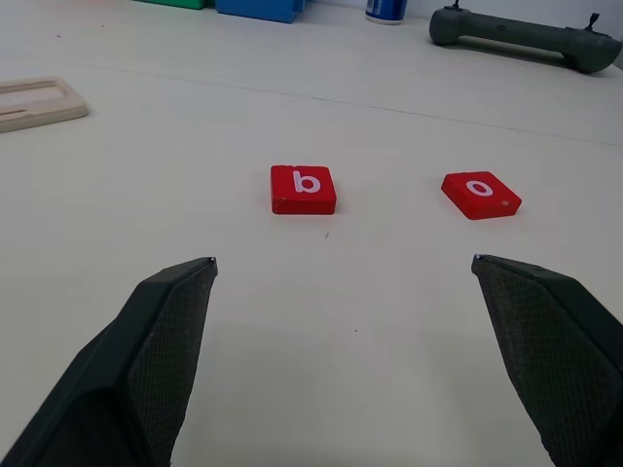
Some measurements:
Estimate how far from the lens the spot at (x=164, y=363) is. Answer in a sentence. The spot at (x=164, y=363) sits about 0.068 m away.
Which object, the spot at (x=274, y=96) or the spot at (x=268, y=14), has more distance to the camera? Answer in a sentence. It's the spot at (x=268, y=14).
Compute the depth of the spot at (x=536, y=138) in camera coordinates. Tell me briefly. About 0.292 m from the camera.
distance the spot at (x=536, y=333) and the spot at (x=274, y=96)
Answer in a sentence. My estimate is 0.263 m.
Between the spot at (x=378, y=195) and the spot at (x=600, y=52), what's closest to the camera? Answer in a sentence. That would be the spot at (x=378, y=195).
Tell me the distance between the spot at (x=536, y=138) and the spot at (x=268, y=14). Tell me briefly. Estimated: 0.369 m.
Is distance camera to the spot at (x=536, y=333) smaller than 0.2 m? Yes.
